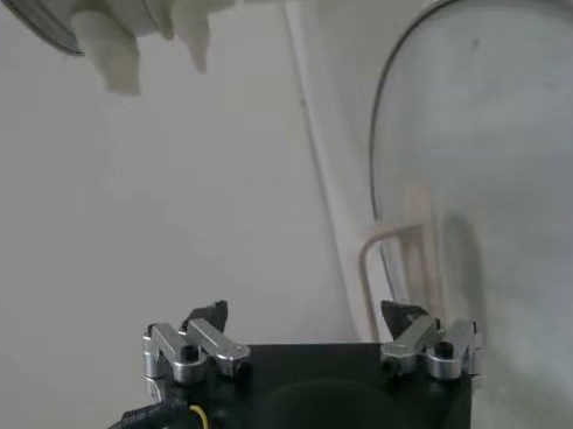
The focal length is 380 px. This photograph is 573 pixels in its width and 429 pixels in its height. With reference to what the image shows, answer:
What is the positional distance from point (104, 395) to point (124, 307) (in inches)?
6.16

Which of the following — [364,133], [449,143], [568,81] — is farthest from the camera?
[364,133]

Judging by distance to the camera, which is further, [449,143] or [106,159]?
[106,159]

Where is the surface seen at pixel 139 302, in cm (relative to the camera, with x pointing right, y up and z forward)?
(-23.2, -13.9, 59.9)

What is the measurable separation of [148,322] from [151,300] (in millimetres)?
37

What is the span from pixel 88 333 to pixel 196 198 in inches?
10.85

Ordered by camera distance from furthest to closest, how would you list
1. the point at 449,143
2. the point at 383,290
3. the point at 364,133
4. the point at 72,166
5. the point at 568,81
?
the point at 72,166
the point at 383,290
the point at 364,133
the point at 449,143
the point at 568,81

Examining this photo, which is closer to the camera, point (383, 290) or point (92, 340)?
point (383, 290)

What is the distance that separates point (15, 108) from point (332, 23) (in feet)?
1.508

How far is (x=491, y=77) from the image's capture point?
173 mm

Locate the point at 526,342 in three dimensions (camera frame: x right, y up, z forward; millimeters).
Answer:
(122, -65, 192)

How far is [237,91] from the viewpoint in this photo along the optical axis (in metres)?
0.571

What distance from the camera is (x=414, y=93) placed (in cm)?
24.3

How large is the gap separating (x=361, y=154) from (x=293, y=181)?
0.233 m

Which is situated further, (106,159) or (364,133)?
(106,159)

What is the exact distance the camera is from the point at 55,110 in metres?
0.542

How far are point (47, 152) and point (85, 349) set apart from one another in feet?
1.015

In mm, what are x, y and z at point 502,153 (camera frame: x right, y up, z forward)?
(100, 28, 178)

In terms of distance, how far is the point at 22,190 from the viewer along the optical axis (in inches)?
21.80

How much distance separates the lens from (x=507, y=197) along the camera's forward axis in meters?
0.182

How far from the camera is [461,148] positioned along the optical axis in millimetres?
209

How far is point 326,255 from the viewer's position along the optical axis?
624mm

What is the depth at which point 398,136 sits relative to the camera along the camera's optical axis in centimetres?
28.4
